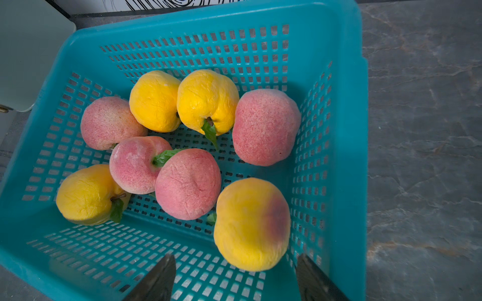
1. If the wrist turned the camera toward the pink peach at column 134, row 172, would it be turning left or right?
left
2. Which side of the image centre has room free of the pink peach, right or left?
right
